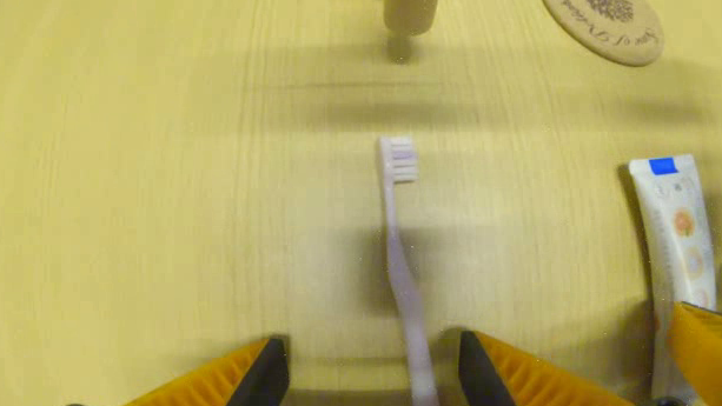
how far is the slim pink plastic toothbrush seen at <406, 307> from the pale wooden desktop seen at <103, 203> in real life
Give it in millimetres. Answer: It's about 162 mm.
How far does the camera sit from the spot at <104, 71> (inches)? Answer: Maybe 7.0 in.
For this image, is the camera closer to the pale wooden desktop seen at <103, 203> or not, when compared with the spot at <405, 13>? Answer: no
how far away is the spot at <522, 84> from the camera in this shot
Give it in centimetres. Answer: About 16.8 cm.
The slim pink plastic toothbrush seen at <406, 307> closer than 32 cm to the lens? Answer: yes
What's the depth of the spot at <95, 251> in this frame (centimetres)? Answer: About 15.7 cm.
